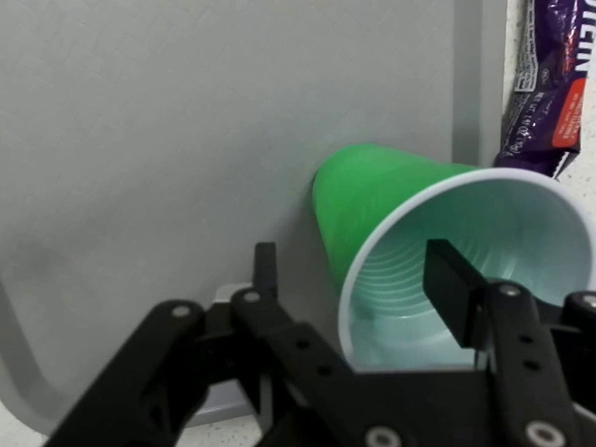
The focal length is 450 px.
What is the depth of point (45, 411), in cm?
27.9
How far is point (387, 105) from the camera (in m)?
0.247
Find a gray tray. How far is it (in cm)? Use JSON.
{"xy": [107, 134], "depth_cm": 23.3}
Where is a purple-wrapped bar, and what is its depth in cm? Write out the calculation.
Location: (540, 148)
Opposite edges: (517, 77), (583, 90)
Size in the image = sqrt((583 - 517)^2 + (90 - 77)^2) = 67 px
Actual size: about 3.5 cm
Distance = focal length * actual size / size in the image = 450 * 3.5 / 67 = 23.5 cm
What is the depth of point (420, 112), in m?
0.251
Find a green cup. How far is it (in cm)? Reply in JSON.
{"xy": [397, 199], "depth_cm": 14.4}
